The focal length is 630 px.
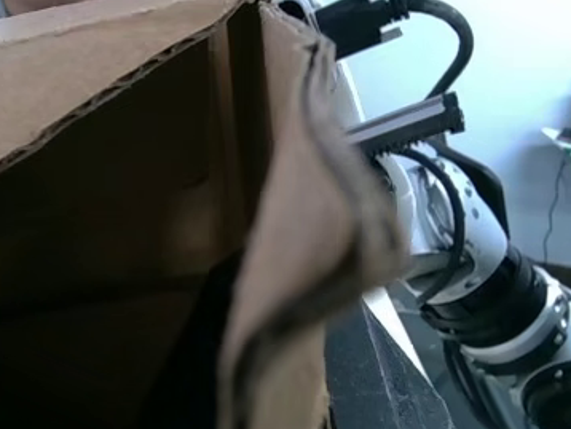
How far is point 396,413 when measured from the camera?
6.6 centimetres

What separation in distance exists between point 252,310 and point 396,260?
15 mm

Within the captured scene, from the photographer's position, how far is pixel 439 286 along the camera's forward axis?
340 mm

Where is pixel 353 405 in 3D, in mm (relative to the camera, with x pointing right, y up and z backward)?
(7, -20, -68)

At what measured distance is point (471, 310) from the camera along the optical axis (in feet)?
1.169

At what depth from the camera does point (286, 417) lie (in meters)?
0.060

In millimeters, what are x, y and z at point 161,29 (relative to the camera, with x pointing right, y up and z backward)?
(-12, 18, -60)

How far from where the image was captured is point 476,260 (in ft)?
1.115

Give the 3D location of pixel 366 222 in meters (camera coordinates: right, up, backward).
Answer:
(0.008, -0.001, -0.062)

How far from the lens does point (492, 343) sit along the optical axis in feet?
1.207

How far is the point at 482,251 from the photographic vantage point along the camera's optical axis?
1.113 feet

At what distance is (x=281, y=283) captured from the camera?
6.3 centimetres

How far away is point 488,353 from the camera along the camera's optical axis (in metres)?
0.371
